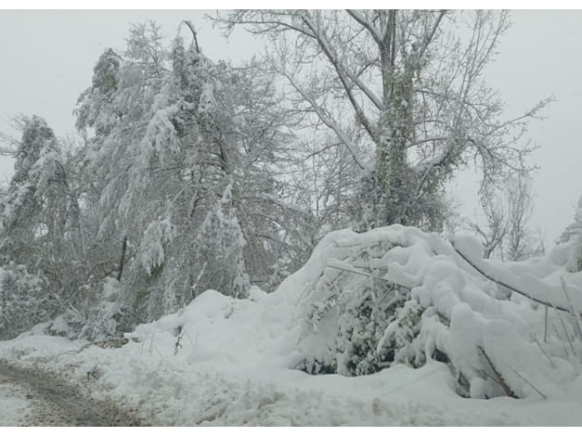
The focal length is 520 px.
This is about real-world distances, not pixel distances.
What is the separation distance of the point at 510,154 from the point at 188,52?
233 inches

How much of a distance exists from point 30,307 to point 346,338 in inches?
295

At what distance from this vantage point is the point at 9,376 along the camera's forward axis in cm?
527

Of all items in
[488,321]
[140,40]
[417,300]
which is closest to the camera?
[488,321]

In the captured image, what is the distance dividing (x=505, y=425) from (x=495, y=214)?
7.65 m

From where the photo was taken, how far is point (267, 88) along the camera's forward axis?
1044 centimetres

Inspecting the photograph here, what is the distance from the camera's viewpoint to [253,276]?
9566 mm

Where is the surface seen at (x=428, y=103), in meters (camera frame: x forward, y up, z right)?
(9.15, 2.02, 2.42)

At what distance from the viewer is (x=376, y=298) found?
4.18m

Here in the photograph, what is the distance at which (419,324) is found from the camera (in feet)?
12.0

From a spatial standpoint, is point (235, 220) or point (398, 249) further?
point (235, 220)

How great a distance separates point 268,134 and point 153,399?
7.46 m

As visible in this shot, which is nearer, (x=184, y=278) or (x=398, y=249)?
(x=398, y=249)

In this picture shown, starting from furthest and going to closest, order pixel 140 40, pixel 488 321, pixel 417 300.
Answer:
pixel 140 40, pixel 417 300, pixel 488 321

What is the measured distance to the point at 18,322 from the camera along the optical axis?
950 centimetres

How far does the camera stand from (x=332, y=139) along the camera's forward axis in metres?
11.0

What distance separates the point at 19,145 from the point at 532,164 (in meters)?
8.95

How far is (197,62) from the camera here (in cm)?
948

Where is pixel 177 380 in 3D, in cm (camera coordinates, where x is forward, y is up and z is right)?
(391, -122, -84)

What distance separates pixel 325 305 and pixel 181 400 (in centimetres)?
142

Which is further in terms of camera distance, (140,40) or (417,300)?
(140,40)

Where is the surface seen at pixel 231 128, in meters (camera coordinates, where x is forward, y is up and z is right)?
(9.92, 1.70, -1.13)

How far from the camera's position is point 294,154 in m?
10.8
